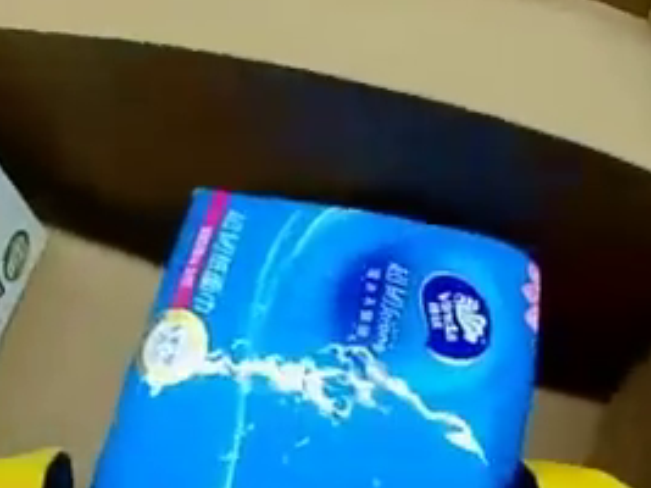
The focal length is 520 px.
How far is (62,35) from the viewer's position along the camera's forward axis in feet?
0.405

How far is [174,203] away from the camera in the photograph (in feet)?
0.553

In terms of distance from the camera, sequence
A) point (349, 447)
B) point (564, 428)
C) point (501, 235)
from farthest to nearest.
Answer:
1. point (564, 428)
2. point (501, 235)
3. point (349, 447)

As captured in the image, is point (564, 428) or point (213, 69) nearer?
point (213, 69)

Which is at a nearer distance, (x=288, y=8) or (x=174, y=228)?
(x=288, y=8)

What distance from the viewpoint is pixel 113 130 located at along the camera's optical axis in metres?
0.147

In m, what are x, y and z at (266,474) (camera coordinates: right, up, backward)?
(-0.011, -0.048, -0.099)

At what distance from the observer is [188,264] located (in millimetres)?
125

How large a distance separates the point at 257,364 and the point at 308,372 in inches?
0.45

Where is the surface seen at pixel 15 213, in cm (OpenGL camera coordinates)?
(-11.2, 1.1, -16.2)

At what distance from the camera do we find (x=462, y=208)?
5.07 inches

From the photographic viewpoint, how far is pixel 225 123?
0.132m

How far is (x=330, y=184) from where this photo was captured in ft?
0.449

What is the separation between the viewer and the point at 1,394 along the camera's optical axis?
154 millimetres

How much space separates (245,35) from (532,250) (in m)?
0.094

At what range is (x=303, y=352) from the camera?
0.113 m

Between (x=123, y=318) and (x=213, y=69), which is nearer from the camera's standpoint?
(x=213, y=69)

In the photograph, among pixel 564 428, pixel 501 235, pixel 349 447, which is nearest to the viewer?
pixel 349 447

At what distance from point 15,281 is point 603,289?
20.0 cm

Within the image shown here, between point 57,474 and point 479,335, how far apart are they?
10.0 cm

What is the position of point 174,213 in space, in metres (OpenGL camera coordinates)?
(-0.053, 0.011, -0.174)

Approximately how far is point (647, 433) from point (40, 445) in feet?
0.639

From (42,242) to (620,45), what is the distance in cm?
23.7
